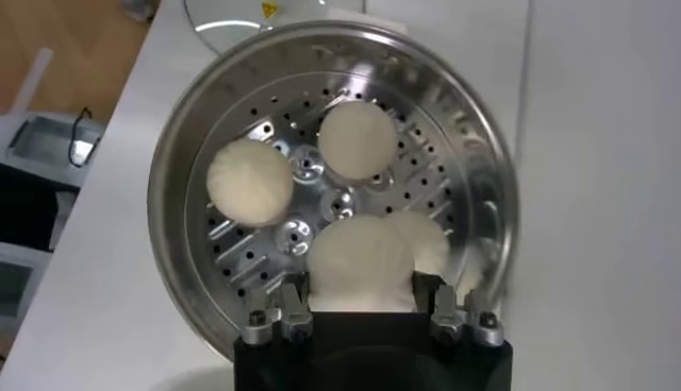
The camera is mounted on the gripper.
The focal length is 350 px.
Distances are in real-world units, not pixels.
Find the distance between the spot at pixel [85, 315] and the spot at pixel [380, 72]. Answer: Roughly 44.0 centimetres
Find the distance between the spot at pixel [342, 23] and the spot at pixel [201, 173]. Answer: Roughly 18.2 centimetres
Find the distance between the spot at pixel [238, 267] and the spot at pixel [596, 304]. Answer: Roughly 51.5 centimetres
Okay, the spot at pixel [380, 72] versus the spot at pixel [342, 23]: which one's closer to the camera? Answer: The spot at pixel [342, 23]
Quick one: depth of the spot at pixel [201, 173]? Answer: Roughly 32.0 centimetres
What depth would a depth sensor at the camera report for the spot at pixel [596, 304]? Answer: Roughly 51.5 centimetres
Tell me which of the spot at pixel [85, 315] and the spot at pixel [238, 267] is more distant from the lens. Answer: The spot at pixel [85, 315]
